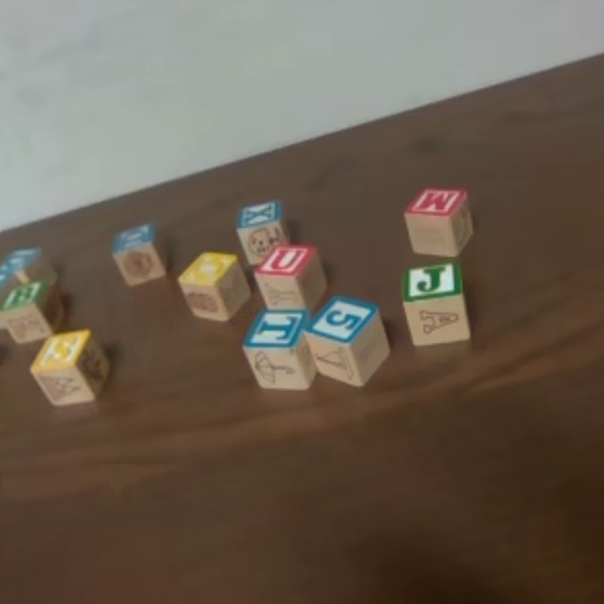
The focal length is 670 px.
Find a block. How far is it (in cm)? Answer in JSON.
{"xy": [346, 331], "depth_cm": 33.0}
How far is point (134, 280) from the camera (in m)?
0.487
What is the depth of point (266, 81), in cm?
59.3
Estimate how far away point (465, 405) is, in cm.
31.0
